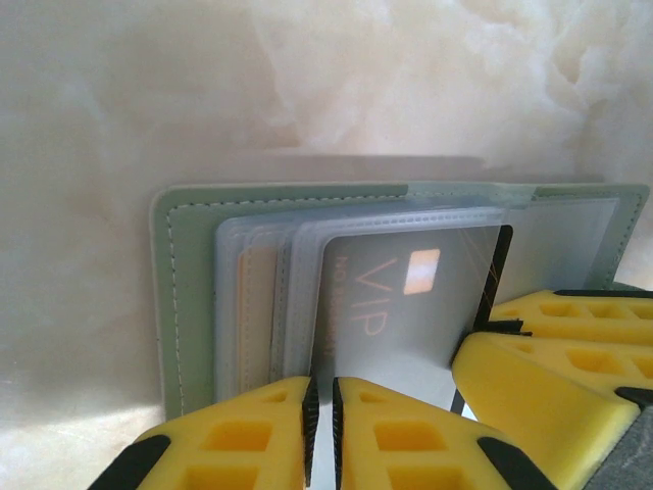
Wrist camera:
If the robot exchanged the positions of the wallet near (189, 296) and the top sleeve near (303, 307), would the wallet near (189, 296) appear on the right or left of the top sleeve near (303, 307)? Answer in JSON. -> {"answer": "right"}
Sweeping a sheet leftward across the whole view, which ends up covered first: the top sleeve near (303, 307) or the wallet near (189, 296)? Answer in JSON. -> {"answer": "the top sleeve"}
